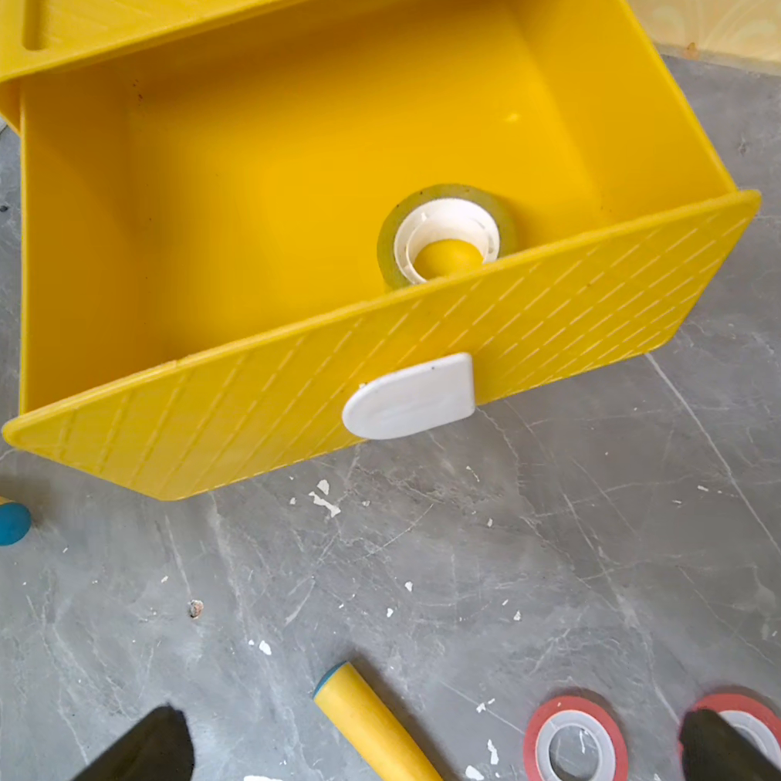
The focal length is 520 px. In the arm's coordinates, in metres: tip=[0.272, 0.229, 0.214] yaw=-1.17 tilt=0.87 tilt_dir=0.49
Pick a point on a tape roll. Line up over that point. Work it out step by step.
Tape roll: at (445, 213)
Spot straight below the gripper: (465, 697)
Error right in the image ≈ 0.003 m
Error up in the image ≈ 0.150 m
Image right, in the arm's axes = (cos(yaw), sin(yaw)) = (cos(-1.17), sin(-1.17)) = (0.390, -0.921)
Image up, in the arm's axes = (-sin(yaw), cos(yaw)) = (0.921, 0.390)
Move = error right · image right + error up · image up = 0.003 · (0.390, -0.921) + 0.150 · (0.921, 0.390) = (0.139, 0.056) m
Target = tip + move = (0.272, 0.229) + (0.139, 0.056) = (0.411, 0.285) m
Distance to move = √(0.139² + 0.056²) = 0.150 m
Already lined up (within 0.02 m)? 0.150 ≥ 0.02, so no
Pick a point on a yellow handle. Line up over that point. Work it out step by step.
Yellow handle: at (348, 698)
Spot straight below the gripper: (465, 697)
Error right in the image ≈ -0.059 m
Error up in the image ≈ -0.001 m
Image right, in the arm's axes = (cos(yaw), sin(yaw)) = (cos(-1.17), sin(-1.17)) = (0.390, -0.921)
Image up, in the arm's axes = (-sin(yaw), cos(yaw)) = (0.921, 0.390)
Move = error right · image right + error up · image up = -0.059 · (0.390, -0.921) + (-0.001) · (0.921, 0.390) = (-0.024, 0.054) m
Target = tip + move = (0.272, 0.229) + (-0.024, 0.054) = (0.248, 0.283) m
Distance to move = √((-0.024)² + 0.054²) = 0.059 m
Already lined up (within 0.02 m)? 0.059 ≥ 0.02, so no
